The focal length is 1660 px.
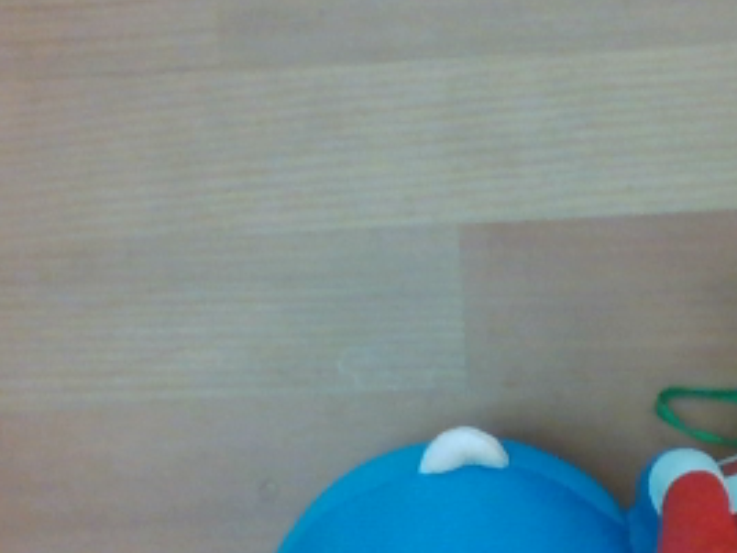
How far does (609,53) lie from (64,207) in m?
0.156

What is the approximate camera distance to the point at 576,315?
45.0 centimetres

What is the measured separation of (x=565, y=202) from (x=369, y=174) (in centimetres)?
5.4

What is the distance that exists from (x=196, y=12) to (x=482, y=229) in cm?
10.0

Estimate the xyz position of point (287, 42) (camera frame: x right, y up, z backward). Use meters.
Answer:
(-0.022, 0.065, -0.465)

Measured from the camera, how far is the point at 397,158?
0.459 meters

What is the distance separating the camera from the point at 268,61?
465mm

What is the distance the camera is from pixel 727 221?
44.5 cm

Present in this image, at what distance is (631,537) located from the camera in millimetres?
395

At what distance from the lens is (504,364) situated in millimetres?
452

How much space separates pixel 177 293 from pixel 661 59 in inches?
5.81

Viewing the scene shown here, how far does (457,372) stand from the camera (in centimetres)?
45.4

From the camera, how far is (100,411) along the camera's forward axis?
1.534 ft

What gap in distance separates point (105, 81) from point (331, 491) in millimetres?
139

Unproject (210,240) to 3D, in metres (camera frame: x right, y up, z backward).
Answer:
(-0.043, 0.010, -0.465)

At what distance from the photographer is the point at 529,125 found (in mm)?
454

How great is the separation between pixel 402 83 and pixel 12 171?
0.363ft

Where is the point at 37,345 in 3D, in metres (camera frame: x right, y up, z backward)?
(-0.090, -0.019, -0.471)
